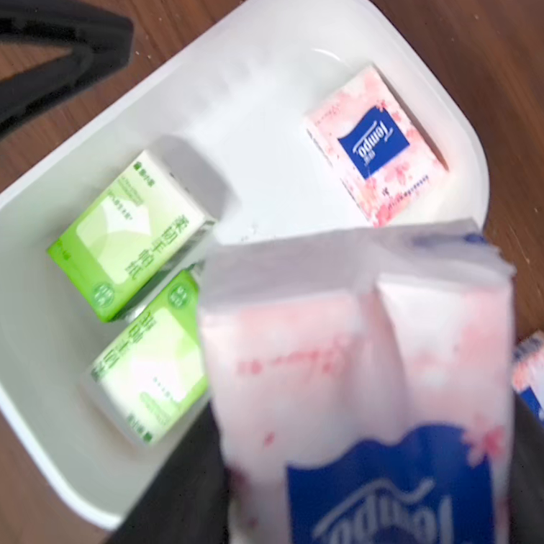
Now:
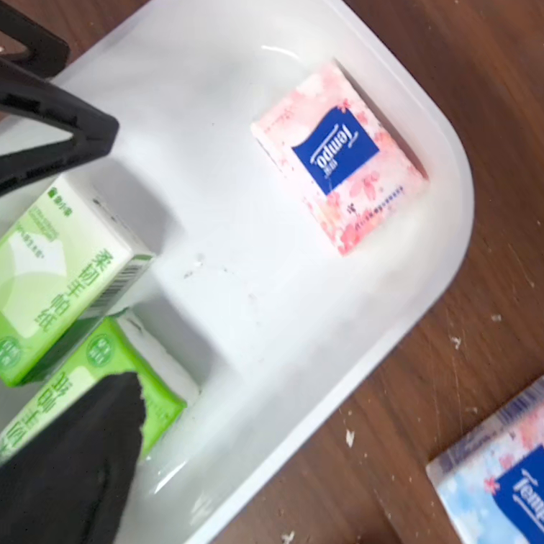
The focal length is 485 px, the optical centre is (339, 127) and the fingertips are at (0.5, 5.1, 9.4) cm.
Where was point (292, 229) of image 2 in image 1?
[334, 206]
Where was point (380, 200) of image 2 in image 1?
[409, 186]
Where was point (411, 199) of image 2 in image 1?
[435, 186]
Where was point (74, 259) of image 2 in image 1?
[157, 222]
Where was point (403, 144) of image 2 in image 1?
[429, 141]
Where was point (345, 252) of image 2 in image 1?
[379, 227]
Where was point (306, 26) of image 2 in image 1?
[350, 34]
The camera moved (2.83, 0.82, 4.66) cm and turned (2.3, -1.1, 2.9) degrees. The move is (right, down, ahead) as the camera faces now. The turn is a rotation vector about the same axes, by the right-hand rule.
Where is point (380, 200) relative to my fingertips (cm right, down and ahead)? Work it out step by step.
Match in image 1: (409, 186)
Lens distortion: small
Corrected for the turn = (409, 186) rotated by (-2.3, 1.1, -2.9) degrees = (422, 202)
Shift in x = 422 - 380 = 42 px
Pixels from centre = 422 - 339 = 83 px
Depth = (focal length * move right - pixels from centre * move ahead) / shift = (485 * 2.83 - 83 * 4.66) / 42 = (1372.55 - 386.78) / 42 = 985.77 / 42 = 23.5 cm
Right of the camera ~ 2.0 cm
Down from the camera ~ 3.3 cm
From the fingertips = (right, down, depth) - fingertips = (2.0, 3.3, 23.5) - (0.5, 5.1, 9.4) = (1.5, -1.8, 14.1) cm
If I closed now, would that point be between the fingertips? no
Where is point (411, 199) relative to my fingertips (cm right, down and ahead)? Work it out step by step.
Match in image 1: (435, 186)
Lens distortion: small
Corrected for the turn = (435, 186) rotated by (-2.3, 1.1, -2.9) degrees = (449, 201)
Shift in x = 449 - 411 = 38 px
Pixels from centre = 449 - 339 = 110 px
Depth = (focal length * move right - pixels from centre * move ahead) / shift = (485 * 2.83 - 110 * 4.66) / 38 = (1372.55 - 512.6) / 38 = 859.95 / 38 = 22.6 cm
Right of the camera ~ 3.4 cm
Down from the camera ~ 3.1 cm
From the fingertips = (right, down, depth) - fingertips = (3.4, 3.1, 22.6) - (0.5, 5.1, 9.4) = (2.9, -2.0, 13.2) cm
If I closed now, would that point be between the fingertips? no
